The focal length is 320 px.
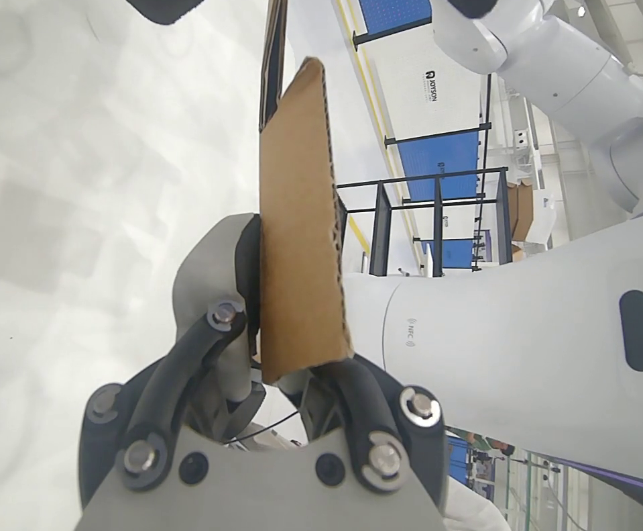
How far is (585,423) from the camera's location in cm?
32.1

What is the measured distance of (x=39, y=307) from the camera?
0.19 meters

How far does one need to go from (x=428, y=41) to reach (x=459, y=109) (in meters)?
0.76

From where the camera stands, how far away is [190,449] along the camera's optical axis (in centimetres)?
6.1

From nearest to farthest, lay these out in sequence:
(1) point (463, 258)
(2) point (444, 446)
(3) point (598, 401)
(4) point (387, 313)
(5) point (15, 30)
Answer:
(2) point (444, 446) < (5) point (15, 30) < (3) point (598, 401) < (4) point (387, 313) < (1) point (463, 258)

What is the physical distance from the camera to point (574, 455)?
13.42 inches

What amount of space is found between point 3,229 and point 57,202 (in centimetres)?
4.0

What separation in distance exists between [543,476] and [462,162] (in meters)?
3.77

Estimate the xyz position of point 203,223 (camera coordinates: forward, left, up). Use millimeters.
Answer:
(353, 135, 48)

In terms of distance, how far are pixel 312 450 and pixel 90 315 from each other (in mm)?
240

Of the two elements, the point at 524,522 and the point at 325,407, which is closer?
the point at 325,407

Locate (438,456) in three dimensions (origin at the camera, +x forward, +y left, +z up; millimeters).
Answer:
(70, -23, -38)

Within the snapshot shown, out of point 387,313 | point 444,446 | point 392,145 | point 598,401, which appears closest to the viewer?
point 444,446

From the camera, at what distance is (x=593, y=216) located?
175.66 inches

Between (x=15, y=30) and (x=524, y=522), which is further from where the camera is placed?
(x=524, y=522)

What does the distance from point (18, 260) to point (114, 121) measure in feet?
0.45

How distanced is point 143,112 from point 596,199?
5.62 metres

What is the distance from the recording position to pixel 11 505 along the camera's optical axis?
0.17 metres

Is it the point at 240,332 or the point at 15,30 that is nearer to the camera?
the point at 240,332

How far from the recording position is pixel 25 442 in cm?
18.1

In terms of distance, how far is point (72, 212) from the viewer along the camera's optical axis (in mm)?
207

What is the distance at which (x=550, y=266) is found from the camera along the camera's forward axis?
38.7 cm

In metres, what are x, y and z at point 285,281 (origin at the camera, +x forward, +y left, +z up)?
(0.097, 0.011, -0.005)
